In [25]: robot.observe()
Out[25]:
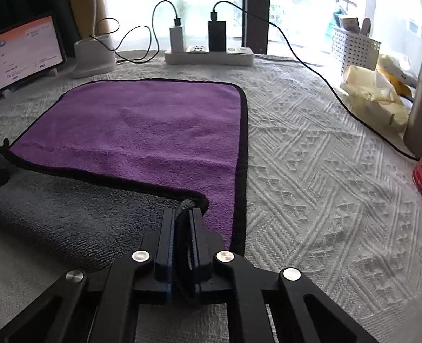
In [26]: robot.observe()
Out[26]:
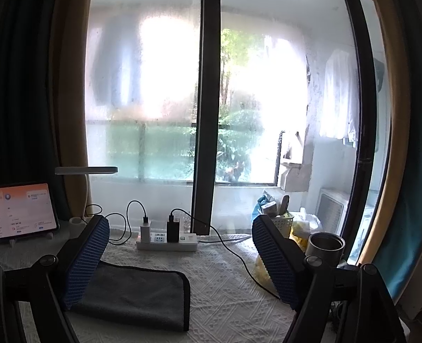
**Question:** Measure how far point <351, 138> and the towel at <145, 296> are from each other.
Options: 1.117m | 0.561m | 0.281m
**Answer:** 1.117m

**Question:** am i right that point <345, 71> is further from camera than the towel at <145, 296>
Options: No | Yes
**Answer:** Yes

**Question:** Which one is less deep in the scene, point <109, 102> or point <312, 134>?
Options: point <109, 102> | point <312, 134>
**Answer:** point <109, 102>

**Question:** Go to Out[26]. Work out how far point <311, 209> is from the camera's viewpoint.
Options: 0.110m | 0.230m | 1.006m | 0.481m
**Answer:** 1.006m

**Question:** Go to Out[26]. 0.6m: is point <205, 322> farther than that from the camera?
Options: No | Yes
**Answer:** No

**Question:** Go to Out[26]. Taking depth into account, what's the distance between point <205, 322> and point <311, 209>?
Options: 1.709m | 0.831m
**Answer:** 0.831m

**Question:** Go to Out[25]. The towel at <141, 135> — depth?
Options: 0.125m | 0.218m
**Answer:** 0.218m

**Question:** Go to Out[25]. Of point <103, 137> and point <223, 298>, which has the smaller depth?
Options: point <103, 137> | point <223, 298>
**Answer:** point <223, 298>

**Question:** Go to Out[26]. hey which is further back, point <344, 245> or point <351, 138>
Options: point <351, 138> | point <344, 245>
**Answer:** point <351, 138>

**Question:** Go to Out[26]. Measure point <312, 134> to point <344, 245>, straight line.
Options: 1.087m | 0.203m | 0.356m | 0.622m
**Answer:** 0.622m

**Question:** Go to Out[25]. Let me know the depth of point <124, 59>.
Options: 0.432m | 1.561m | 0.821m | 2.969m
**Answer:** 0.432m

